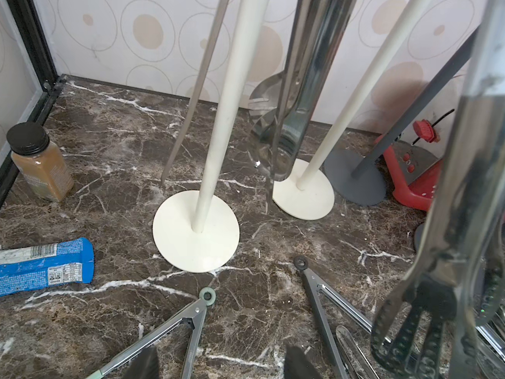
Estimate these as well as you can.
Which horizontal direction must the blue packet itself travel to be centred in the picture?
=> right
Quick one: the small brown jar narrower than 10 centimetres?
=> Yes.
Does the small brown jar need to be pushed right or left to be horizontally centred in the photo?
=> right
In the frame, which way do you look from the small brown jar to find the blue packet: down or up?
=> down
